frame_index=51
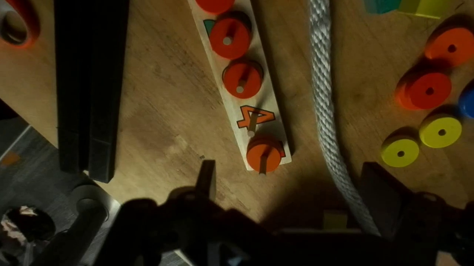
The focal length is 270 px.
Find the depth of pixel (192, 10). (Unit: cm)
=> about 23.3 cm
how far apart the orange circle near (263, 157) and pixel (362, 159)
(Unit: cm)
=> about 11.7 cm
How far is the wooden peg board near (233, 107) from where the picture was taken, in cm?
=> about 27.8 cm
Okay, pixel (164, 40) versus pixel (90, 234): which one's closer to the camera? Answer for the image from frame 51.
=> pixel (164, 40)
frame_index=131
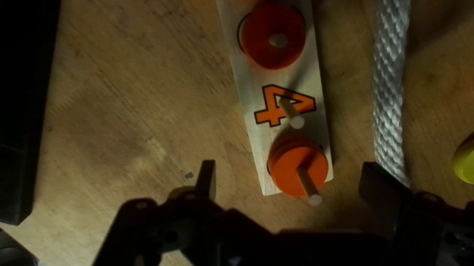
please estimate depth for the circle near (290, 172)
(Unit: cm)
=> about 16.9 cm
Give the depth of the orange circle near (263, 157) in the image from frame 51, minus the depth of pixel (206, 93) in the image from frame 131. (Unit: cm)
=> 9.4 cm
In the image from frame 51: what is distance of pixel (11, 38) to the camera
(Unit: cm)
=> about 28.1 cm
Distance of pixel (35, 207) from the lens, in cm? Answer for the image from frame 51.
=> about 157.9 cm
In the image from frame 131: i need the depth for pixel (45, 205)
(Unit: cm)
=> about 20.5 cm
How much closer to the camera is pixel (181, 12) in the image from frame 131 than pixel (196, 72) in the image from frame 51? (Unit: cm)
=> 11.4 cm
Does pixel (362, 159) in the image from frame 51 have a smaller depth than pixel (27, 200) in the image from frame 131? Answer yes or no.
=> no
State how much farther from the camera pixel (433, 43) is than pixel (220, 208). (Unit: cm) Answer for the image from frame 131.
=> about 7.4 cm
